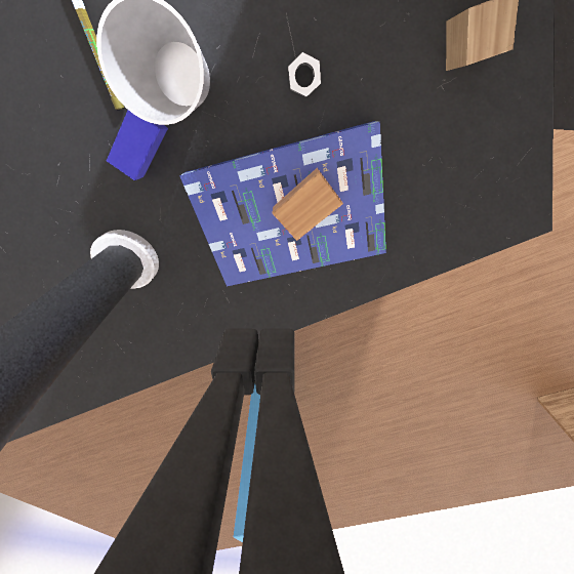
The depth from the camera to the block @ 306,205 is 32.0cm.
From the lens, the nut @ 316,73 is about 28.3cm away.
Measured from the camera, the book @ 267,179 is 33.4cm away.
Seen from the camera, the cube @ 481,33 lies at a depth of 24.8cm.
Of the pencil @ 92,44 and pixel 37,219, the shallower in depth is the pencil @ 92,44.
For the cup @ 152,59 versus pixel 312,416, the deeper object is pixel 312,416.
